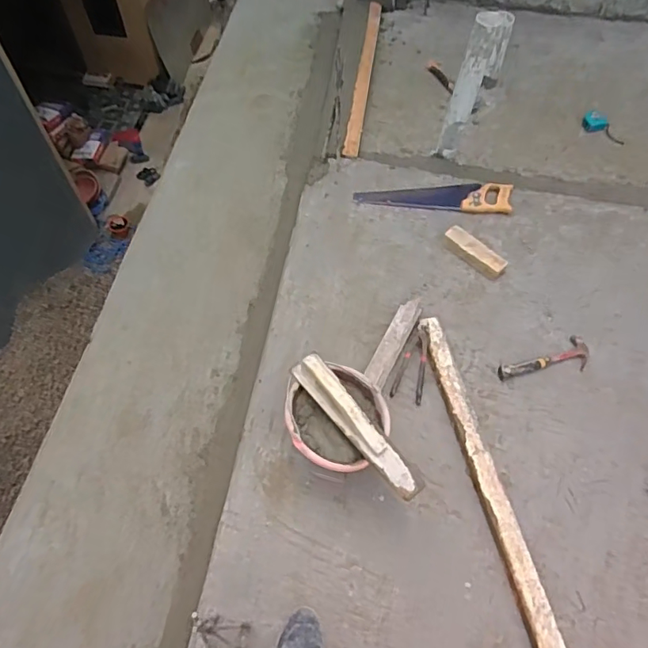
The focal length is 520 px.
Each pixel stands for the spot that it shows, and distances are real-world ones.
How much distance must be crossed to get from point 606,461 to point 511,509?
0.321m

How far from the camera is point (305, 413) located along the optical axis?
1233mm

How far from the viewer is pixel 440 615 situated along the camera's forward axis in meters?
1.138

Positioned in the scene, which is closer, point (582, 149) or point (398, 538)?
point (398, 538)

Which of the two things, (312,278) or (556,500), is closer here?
(556,500)

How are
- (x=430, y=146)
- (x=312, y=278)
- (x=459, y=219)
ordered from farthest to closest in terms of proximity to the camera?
(x=430, y=146)
(x=459, y=219)
(x=312, y=278)

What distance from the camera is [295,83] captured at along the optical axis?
2170mm

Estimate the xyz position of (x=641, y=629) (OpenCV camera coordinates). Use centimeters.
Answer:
(70.5, 67.9, 114.5)

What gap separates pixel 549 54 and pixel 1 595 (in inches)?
112.23

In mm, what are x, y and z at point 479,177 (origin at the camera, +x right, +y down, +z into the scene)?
(573, -538, 1898)

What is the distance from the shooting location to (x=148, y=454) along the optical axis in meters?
1.351

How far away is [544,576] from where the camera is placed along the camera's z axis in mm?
1191

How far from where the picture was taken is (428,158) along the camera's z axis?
6.453 ft

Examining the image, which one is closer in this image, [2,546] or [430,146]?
[2,546]

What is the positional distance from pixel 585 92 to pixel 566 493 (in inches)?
71.60

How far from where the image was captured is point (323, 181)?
1.826 m

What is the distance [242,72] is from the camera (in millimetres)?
2171

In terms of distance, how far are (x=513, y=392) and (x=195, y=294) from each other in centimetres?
99.2

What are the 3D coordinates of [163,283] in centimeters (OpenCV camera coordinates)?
(-51.0, -12.7, 163.7)

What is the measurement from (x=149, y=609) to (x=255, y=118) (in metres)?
1.681

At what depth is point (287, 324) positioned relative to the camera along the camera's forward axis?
1.521 metres

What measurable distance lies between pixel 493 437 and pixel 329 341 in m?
0.518

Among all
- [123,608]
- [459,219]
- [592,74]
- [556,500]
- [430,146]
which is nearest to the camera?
[123,608]
